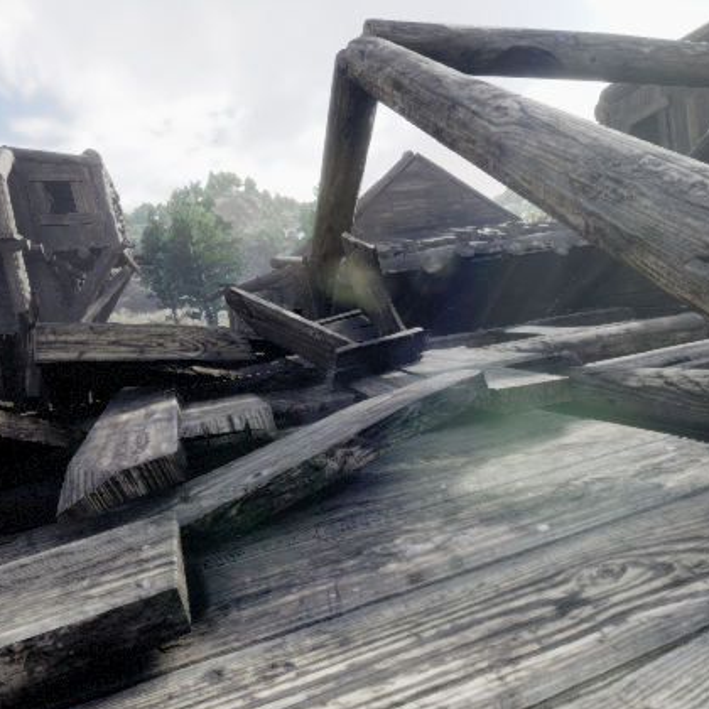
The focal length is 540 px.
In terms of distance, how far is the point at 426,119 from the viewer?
10.8 ft

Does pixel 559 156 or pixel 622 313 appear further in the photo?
pixel 622 313

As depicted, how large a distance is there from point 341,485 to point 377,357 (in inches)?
45.8

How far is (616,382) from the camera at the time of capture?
98.7 inches

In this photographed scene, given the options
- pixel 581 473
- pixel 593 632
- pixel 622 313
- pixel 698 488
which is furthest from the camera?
pixel 622 313

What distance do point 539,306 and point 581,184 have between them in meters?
7.98

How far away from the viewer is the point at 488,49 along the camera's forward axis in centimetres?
494

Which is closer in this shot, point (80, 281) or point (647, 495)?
point (647, 495)

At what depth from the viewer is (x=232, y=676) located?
100 centimetres

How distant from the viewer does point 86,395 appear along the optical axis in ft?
11.9

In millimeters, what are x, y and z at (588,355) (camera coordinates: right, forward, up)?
(2216, 4952, 4)

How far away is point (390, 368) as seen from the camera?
3225mm

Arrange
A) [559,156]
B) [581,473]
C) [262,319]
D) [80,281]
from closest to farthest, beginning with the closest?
[581,473], [559,156], [262,319], [80,281]

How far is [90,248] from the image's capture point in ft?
55.4

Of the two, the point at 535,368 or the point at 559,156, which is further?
the point at 535,368

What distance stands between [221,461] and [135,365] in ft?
3.28

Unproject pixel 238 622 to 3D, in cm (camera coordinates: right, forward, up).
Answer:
(-23, 118, -55)

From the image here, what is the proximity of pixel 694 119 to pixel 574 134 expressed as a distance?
9313 mm

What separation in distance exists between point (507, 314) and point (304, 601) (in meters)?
8.95

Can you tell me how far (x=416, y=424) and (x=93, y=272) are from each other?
17.3m

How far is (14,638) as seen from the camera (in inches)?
40.9

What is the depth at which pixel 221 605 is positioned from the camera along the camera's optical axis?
126cm

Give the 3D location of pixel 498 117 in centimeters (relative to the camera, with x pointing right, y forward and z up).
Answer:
(73, 258, 119)
